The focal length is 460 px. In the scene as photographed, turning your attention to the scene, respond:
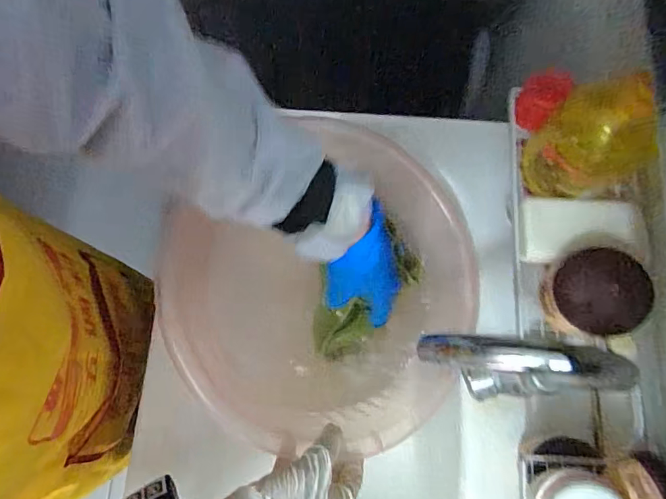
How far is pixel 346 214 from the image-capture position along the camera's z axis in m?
0.357

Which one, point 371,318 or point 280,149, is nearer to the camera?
point 280,149

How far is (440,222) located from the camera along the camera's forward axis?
555mm

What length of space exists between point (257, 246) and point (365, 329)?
0.542 ft

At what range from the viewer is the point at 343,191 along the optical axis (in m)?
0.350

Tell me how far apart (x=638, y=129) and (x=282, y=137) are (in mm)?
266

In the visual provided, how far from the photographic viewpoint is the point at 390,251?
0.567 metres

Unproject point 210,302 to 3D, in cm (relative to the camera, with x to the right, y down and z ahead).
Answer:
(-14.8, 6.4, 55.1)

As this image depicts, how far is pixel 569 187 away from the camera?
0.434 meters

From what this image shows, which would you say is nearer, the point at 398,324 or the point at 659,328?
the point at 659,328

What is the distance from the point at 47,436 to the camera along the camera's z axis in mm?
342

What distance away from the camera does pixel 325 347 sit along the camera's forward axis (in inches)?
22.28

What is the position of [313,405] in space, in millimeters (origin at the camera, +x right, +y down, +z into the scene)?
(-23, 183, 545)

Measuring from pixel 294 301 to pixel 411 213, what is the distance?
0.175m

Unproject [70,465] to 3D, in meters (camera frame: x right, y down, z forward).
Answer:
(-0.275, 0.226, 0.469)

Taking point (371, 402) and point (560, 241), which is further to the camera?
point (371, 402)

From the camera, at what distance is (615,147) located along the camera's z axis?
0.377m

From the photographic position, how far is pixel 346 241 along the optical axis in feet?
1.213

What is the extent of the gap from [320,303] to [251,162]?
28.8cm

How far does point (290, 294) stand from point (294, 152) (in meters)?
0.281

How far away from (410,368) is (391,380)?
2.6cm

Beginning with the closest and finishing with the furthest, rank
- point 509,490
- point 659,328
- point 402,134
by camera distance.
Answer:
1. point 659,328
2. point 509,490
3. point 402,134

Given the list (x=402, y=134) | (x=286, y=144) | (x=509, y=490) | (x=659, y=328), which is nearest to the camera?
(x=286, y=144)
